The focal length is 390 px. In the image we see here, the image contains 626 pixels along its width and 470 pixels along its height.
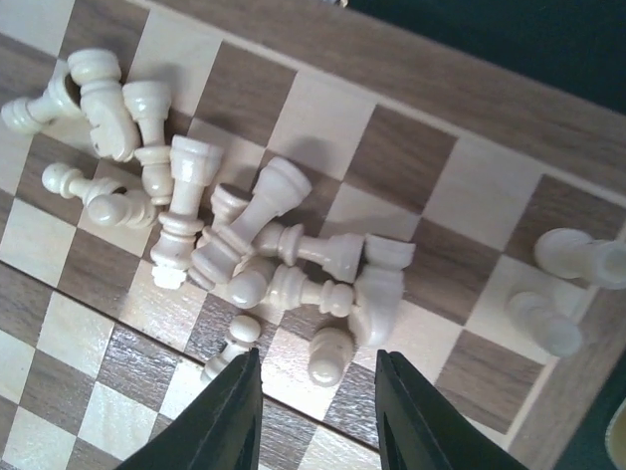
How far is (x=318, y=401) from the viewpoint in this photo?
0.150m

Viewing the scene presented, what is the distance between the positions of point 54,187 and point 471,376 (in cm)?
16.7

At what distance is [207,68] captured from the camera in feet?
0.469

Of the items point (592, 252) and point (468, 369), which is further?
point (468, 369)

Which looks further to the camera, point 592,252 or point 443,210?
point 443,210

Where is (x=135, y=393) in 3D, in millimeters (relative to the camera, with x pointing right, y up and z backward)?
(-74, -67, -161)

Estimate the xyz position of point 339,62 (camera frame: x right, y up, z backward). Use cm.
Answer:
(0.9, 6.1, -13.7)

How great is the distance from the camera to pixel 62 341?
16.3 centimetres

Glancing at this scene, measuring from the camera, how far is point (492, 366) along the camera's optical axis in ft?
0.458

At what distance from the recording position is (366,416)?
148 mm

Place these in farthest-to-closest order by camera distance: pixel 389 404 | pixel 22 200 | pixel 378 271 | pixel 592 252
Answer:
pixel 22 200
pixel 378 271
pixel 592 252
pixel 389 404

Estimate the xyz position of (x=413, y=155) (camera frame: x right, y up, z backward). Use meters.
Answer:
(0.035, 0.028, -0.137)

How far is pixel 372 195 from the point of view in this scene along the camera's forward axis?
0.140m

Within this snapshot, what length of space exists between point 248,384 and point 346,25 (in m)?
0.120

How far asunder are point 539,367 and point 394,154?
9.1 cm

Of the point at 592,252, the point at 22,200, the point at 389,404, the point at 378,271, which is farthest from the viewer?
the point at 22,200

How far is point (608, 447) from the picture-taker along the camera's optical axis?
0.160 metres

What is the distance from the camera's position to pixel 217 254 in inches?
4.81

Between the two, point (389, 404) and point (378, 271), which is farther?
point (378, 271)

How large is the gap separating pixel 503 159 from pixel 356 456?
0.403 ft

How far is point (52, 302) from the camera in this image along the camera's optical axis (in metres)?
0.162

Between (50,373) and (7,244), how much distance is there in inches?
2.31

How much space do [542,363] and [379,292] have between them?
0.066 meters
